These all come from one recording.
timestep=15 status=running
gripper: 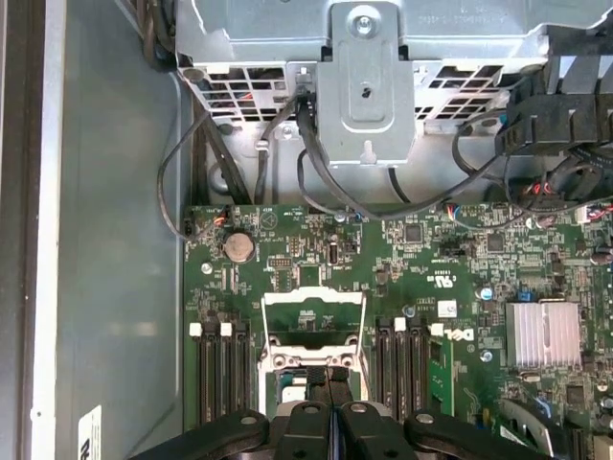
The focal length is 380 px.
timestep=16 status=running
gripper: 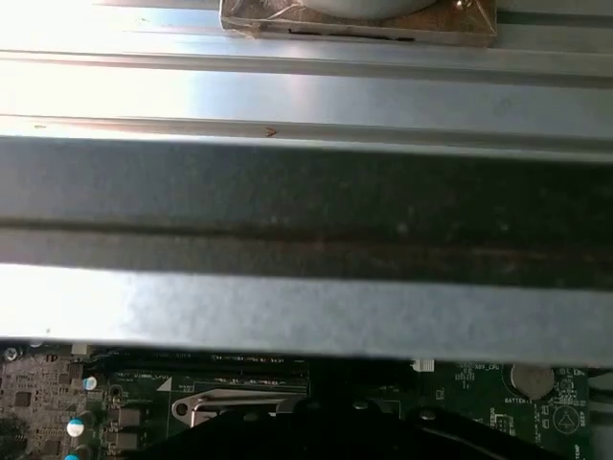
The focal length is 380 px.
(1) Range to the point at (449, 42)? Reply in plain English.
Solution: In this image, the depth of the point at (449, 42) is roughly 22.3 cm.
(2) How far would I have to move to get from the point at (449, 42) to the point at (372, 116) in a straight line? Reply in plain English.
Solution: Straight-line distance, the point at (449, 42) to the point at (372, 116): 6.5 cm.
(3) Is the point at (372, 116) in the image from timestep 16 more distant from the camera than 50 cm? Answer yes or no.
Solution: No.
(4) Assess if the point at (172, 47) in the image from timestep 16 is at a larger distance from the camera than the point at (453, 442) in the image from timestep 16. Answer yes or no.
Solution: Yes.
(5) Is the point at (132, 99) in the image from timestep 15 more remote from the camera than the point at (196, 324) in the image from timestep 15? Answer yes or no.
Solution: No.
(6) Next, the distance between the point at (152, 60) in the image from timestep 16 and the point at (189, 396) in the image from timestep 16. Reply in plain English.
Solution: The Euclidean distance from the point at (152, 60) in the image from timestep 16 to the point at (189, 396) in the image from timestep 16 measures 18.9 cm.
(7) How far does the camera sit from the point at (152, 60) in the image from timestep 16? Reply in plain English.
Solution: The distance from the camera to the point at (152, 60) in the image from timestep 16 is 22.6 cm.
